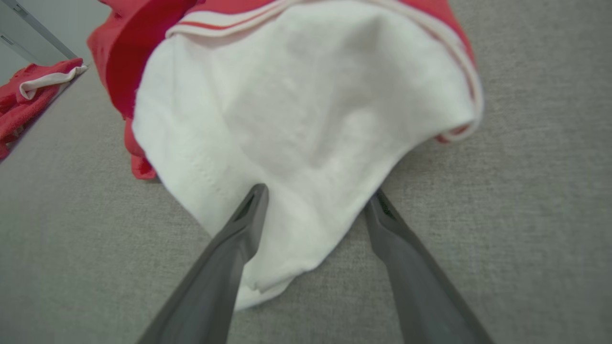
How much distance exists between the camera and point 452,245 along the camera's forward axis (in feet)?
0.283

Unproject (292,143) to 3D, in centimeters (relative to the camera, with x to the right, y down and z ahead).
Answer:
(-0.5, -1.1, 9.5)

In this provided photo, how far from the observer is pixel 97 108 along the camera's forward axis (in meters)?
0.242

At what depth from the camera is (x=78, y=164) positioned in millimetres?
199

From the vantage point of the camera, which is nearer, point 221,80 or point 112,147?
point 221,80

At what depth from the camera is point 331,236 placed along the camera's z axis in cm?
9.4

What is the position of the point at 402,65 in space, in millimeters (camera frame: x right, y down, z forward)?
(27, -30, 66)

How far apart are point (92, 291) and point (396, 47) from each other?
20.0 centimetres

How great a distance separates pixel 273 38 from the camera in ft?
0.274

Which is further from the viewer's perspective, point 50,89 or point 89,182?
point 50,89

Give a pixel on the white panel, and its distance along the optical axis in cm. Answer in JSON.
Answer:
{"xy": [306, 119], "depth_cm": 8.9}

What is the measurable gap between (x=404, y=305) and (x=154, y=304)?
12.1cm

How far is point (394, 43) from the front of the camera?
0.214 feet

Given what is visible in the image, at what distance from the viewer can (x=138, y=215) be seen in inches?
5.70

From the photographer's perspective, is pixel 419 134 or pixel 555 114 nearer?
pixel 419 134

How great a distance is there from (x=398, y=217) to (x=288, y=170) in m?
0.047

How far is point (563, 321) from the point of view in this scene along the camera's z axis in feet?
0.224

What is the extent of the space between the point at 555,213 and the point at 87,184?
279mm
